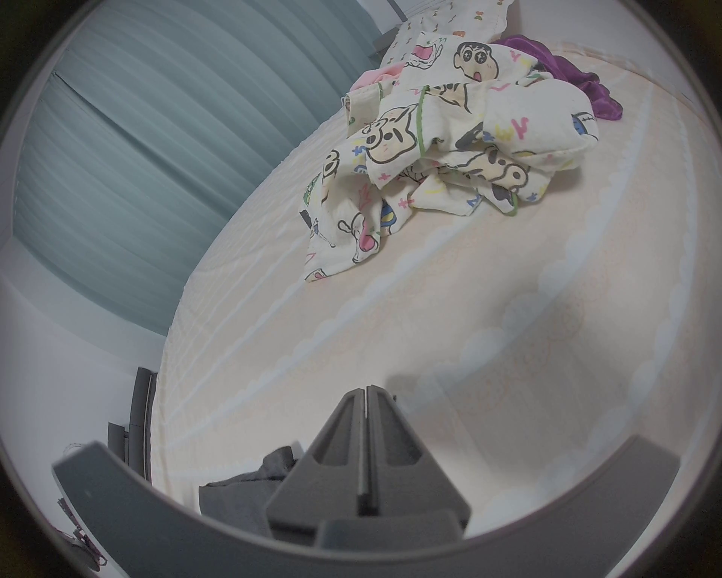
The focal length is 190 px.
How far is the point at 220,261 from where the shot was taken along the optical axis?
537 millimetres

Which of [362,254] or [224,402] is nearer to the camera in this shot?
[362,254]

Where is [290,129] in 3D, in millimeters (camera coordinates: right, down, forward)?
(-433, -995, 966)

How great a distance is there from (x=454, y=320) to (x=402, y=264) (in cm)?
5.7

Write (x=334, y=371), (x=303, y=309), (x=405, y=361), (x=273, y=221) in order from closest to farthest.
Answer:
(x=405, y=361) → (x=334, y=371) → (x=303, y=309) → (x=273, y=221)

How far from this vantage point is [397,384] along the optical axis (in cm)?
10.6

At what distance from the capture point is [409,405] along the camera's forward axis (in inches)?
3.82

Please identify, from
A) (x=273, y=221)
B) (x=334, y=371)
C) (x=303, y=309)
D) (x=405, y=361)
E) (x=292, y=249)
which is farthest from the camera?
(x=273, y=221)

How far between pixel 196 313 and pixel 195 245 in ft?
3.751

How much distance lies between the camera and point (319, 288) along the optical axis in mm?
184

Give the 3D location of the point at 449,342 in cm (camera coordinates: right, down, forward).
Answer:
(5.0, 3.0, 10.1)

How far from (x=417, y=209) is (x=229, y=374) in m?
0.296

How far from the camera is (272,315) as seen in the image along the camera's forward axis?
212 millimetres

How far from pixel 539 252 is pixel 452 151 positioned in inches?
3.31

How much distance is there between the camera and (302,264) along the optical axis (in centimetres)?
22.3

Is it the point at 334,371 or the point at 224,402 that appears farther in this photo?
the point at 224,402

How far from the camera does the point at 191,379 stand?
0.306 m

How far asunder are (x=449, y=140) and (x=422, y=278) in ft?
0.310

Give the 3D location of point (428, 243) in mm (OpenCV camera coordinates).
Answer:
(50, -34, 138)

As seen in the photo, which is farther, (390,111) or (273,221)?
(273,221)

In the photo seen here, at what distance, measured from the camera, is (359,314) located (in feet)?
0.475

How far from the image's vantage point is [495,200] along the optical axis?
0.107m
